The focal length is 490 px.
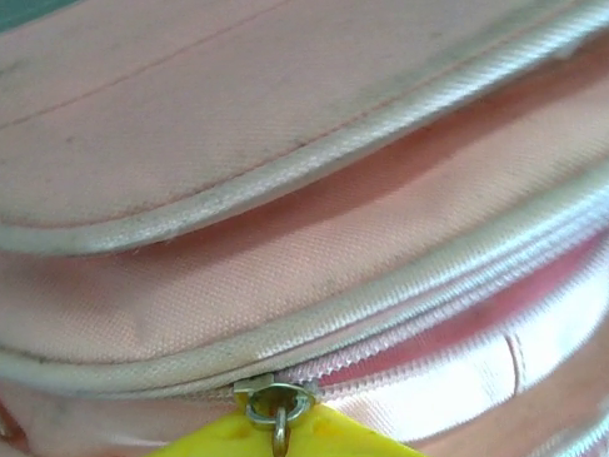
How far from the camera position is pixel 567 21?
0.272 ft

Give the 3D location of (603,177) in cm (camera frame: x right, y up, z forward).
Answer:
(5.0, 0.8, 8.5)

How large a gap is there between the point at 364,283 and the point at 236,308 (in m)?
0.02

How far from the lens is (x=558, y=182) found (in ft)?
0.28

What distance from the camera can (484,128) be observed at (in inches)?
3.51

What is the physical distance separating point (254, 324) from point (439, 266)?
0.105 ft

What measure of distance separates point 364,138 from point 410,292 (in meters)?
0.03

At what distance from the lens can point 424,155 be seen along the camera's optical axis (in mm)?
88

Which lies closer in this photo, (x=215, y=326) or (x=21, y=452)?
(x=215, y=326)

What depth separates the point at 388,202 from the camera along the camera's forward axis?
0.286ft

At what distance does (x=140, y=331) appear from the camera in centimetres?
8.1

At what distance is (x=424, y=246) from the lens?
8.3cm

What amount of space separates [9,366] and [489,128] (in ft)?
0.31

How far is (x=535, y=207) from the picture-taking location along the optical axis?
84 millimetres

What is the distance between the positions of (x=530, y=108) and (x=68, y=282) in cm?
8.8

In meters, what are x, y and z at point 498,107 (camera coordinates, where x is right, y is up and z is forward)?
(0.034, 0.021, 0.089)

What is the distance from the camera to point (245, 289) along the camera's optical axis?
0.271 feet

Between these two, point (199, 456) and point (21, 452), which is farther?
point (21, 452)

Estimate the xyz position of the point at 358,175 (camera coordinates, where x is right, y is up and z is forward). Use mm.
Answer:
(9, 9, 86)

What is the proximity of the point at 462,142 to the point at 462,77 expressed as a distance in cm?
1.2
